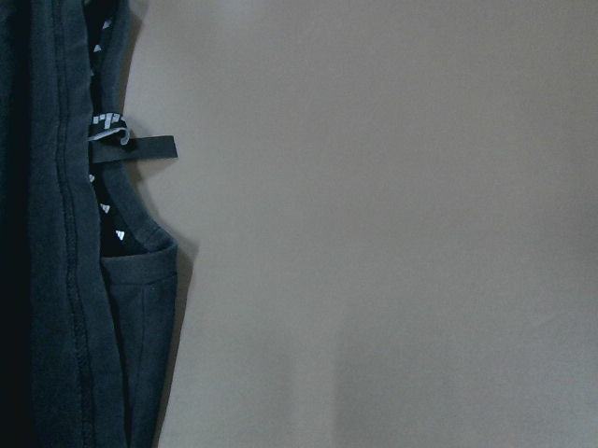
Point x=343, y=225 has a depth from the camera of 251 millimetres.
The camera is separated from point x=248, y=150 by 269 millimetres.
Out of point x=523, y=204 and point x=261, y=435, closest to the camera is point x=261, y=435.
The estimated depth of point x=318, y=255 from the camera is 246 millimetres.
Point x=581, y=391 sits 219 millimetres from the camera.
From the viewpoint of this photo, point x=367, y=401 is 220 millimetres away.
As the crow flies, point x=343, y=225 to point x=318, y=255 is 23 millimetres.
